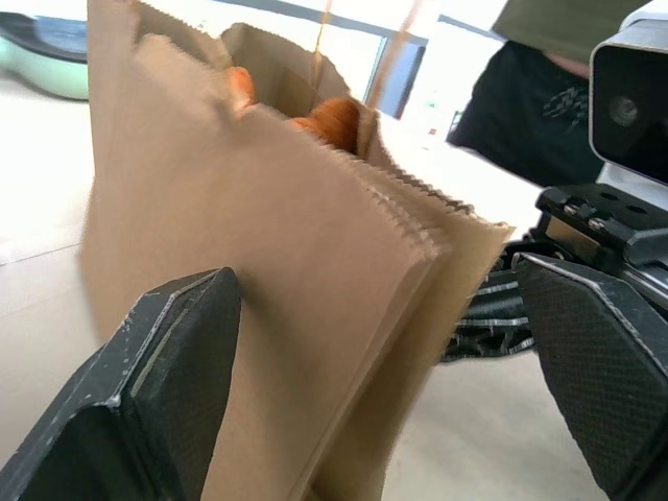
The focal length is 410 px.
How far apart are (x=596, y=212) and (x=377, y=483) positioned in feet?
0.359

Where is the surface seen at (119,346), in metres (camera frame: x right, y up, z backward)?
(-0.033, -0.014, -0.062)

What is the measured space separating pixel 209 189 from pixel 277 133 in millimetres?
27

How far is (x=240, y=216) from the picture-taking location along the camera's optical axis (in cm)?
9.8

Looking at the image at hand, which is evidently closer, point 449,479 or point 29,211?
point 449,479

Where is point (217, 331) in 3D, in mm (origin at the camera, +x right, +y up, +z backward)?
(-23, -15, -79)

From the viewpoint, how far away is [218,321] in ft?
0.260

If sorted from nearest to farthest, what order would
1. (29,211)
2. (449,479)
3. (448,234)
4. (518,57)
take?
(448,234) → (449,479) → (29,211) → (518,57)

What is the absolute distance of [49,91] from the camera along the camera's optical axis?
393mm

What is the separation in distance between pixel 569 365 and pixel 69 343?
19.7 cm

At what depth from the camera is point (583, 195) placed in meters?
0.144

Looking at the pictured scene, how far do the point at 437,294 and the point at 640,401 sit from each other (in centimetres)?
3.4

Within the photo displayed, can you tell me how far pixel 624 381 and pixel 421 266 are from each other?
35mm

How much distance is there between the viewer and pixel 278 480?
0.095m

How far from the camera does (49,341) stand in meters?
0.183

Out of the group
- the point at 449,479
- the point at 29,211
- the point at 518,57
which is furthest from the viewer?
the point at 518,57

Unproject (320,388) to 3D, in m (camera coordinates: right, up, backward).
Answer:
(-0.003, -0.028, -0.085)

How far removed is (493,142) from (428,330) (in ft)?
2.851

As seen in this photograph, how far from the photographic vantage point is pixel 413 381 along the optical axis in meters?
0.084

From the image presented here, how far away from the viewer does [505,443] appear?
20.7 centimetres

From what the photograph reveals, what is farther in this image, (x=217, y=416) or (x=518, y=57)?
(x=518, y=57)

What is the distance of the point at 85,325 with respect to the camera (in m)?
0.196

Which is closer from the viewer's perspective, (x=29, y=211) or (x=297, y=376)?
(x=297, y=376)
